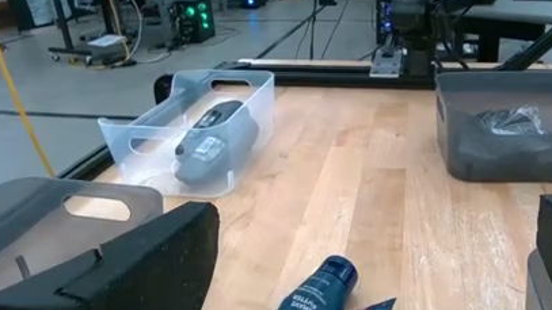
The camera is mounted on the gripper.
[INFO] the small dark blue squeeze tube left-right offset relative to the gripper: left 1 inch
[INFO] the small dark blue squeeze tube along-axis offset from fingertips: 5 inches
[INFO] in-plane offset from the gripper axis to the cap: left 0 inches / down 6 inches
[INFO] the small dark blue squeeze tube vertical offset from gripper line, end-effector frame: down 6 inches
